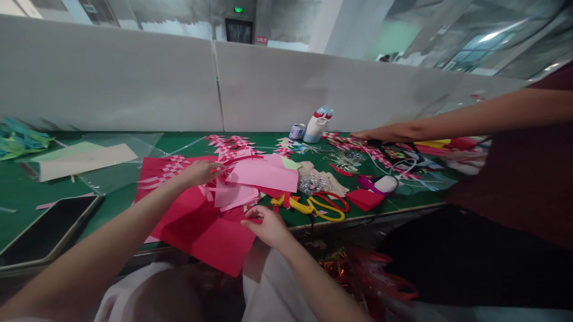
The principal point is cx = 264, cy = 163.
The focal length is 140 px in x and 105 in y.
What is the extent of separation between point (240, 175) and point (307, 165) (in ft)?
0.841

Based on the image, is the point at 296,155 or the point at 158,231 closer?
the point at 158,231

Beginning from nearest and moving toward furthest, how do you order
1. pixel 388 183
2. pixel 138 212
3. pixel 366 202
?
pixel 138 212
pixel 366 202
pixel 388 183

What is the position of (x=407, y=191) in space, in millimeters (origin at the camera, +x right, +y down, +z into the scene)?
(492, 128, 490)

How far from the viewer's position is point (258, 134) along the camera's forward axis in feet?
2.317

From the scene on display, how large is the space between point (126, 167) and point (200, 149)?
0.234 metres

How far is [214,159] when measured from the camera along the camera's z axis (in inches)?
20.35

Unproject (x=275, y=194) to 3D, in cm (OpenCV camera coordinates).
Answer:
(3.2, 11.5, 39.2)

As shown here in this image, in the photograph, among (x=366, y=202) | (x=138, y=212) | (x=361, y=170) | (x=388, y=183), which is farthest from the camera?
(x=361, y=170)

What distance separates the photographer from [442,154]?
0.722m

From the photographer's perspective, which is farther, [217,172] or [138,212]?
[217,172]

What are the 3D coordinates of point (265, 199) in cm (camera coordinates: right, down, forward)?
(0.4, 13.6, 39.9)

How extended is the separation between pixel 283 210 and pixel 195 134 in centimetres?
60.1

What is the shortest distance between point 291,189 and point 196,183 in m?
0.247

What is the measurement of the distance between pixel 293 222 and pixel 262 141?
17.48 inches

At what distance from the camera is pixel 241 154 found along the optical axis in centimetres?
55.2

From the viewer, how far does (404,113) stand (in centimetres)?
75.8

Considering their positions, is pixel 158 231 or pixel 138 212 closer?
pixel 138 212

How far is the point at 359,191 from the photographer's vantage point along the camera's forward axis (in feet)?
1.467

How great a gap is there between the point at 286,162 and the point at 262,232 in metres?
0.330

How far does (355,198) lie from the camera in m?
0.408

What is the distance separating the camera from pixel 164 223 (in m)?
0.309

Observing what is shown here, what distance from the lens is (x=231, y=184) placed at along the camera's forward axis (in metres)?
0.427
